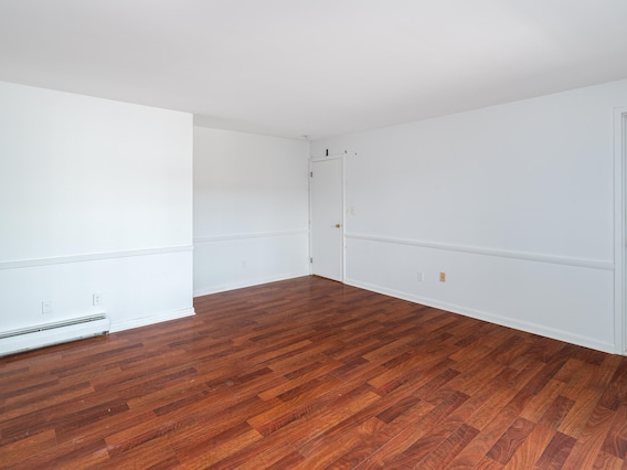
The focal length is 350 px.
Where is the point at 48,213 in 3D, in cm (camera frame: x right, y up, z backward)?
(-254, 21, -339)

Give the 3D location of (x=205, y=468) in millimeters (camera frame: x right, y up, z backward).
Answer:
(-557, -1213, -1820)

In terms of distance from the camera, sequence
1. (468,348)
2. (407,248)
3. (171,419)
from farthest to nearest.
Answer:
(407,248) → (468,348) → (171,419)

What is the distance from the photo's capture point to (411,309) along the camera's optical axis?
4398 mm

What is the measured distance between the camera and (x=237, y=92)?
3.36 meters

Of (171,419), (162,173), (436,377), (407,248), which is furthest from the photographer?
(407,248)

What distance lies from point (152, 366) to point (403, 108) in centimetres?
361

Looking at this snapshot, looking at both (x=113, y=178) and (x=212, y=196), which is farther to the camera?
(x=212, y=196)

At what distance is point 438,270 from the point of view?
440cm

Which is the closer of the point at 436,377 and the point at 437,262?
the point at 436,377

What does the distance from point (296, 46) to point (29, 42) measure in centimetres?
176

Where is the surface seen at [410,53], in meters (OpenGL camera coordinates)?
(0.68, 1.28, -2.44)

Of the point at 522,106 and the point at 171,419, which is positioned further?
the point at 522,106

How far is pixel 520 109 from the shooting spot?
356cm

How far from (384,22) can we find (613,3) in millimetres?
1189

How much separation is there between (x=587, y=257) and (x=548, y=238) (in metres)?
0.36

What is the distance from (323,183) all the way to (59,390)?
4482mm

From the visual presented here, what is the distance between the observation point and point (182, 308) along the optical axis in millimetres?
4249

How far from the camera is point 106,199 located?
3.70 metres

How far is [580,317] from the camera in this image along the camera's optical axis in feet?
10.7

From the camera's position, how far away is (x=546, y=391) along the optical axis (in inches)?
98.1

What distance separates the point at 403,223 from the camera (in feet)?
15.7

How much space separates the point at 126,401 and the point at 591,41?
13.0 ft
